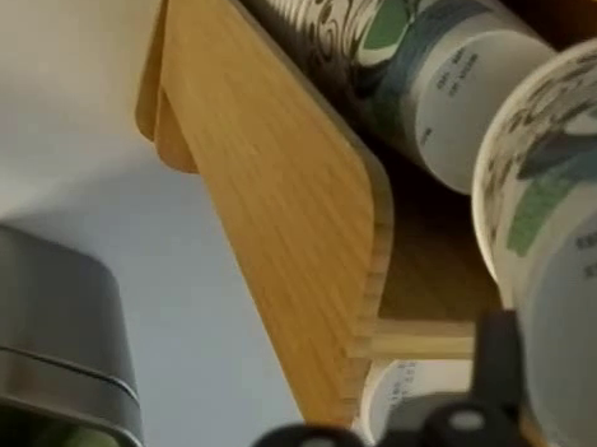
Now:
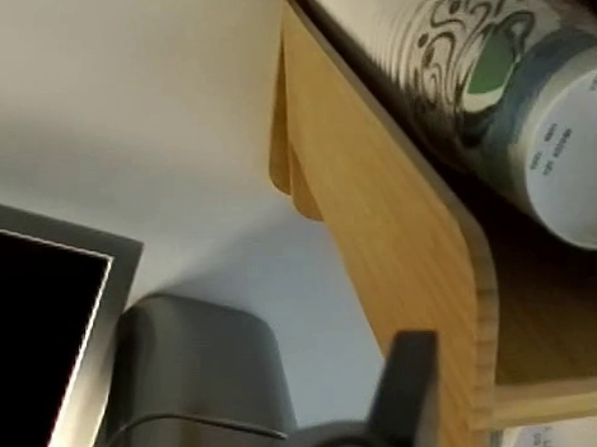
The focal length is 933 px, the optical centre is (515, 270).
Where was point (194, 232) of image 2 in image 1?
[44, 166]
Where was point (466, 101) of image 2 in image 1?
[361, 55]
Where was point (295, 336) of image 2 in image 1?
[139, 288]
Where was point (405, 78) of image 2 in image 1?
[302, 30]
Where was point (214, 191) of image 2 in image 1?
[72, 126]
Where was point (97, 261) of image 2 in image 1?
out of view
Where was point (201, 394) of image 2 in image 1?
[36, 330]
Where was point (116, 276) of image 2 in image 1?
out of view
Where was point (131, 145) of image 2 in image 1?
out of view
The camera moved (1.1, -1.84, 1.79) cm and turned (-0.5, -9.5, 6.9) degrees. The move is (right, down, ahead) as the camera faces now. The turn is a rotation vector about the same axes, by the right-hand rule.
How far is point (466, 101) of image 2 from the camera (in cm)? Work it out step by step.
Same point in image 1: (361, 55)
Lens distortion: small
With the camera's turn undone = (361, 55) rotated by (0.5, 9.5, -6.9) degrees = (492, 60)
Parallax in y = 60 − 101 = -41 px
Pixels from centre = 60 − 270 = -210 px
Depth = (focal length × move down − pixels from centre × move ahead) ÷ parallax = (933 × (-1.84) − (-210) × 1.79) ÷ (-41) = (-1716.72 − (-375.9)) ÷ (-41) = -1340.82 ÷ (-41) = 32.7 cm
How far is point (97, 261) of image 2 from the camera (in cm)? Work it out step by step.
Same point in image 1: out of view, so can't triangulate
Estimated depth ≈ 67.1 cm
